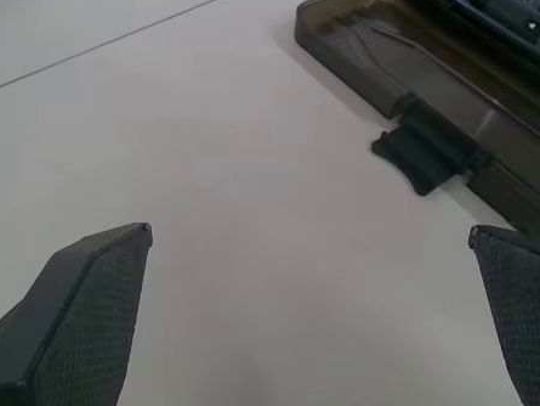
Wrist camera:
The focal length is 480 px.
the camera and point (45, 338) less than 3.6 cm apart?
No.
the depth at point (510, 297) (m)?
0.086 m.
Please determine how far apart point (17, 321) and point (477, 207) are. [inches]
approx 6.9 in
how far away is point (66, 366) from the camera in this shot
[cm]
6.3 cm, roughly.
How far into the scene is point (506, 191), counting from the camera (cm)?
About 19.2 cm.
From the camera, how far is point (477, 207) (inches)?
I'd say 7.6 in.
